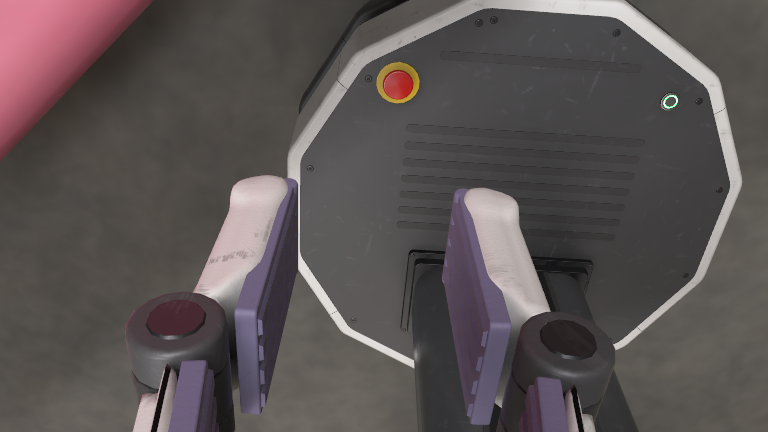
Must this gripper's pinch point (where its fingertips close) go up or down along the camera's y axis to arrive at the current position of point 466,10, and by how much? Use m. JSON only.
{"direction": "up", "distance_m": 0.224}

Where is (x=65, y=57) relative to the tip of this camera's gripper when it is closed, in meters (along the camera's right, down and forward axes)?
(-0.094, -0.059, 0.065)

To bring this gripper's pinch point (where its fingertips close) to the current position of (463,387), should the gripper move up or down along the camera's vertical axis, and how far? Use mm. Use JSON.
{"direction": "down", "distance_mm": 21}

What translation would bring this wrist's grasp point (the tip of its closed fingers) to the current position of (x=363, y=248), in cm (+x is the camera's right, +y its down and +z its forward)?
(-2.4, 3.1, 71.4)

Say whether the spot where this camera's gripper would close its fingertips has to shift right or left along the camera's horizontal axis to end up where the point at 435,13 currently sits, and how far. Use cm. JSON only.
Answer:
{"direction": "right", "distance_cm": 5.6}

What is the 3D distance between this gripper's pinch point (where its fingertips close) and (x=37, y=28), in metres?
0.13

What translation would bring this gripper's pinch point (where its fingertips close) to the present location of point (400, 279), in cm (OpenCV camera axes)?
(2.4, 7.3, 74.1)

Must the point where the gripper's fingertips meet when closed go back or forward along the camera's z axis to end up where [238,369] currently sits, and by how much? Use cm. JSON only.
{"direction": "back", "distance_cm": 2.5}

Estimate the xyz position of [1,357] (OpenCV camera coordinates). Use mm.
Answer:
(-750, 277, 1302)

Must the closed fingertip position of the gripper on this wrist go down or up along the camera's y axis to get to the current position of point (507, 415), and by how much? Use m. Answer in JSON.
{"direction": "down", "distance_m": 0.022}

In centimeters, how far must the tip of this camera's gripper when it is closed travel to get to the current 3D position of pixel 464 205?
2.3

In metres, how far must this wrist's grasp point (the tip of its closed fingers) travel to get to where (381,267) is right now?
0.73

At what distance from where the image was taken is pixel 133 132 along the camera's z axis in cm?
104.2

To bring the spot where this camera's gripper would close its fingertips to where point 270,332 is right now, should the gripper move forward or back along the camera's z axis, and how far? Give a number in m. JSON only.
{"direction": "back", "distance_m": 0.020}

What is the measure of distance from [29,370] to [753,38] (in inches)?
55.48

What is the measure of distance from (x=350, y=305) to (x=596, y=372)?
813mm

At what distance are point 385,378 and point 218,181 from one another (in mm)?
531

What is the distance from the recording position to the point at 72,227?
1.14m

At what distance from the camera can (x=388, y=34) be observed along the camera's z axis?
71.2 cm

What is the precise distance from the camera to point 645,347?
4.228 feet
